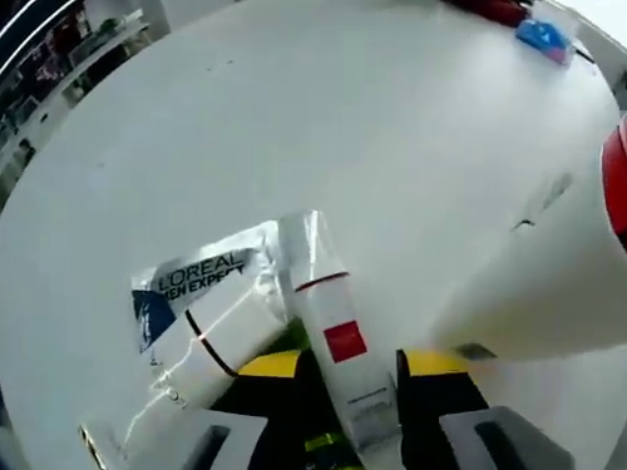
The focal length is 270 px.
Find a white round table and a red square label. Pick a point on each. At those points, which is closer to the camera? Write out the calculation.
White round table: at (331, 105), depth ≈ 22.6 cm
Red square label: at (344, 341), depth ≈ 10.8 cm
Comparison: 10.8 < 22.6
Answer: red square label
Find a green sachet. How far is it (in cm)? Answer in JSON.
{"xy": [331, 459], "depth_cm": 10.1}
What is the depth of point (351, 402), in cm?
9.5
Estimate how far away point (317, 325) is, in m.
0.111
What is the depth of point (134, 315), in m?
0.139
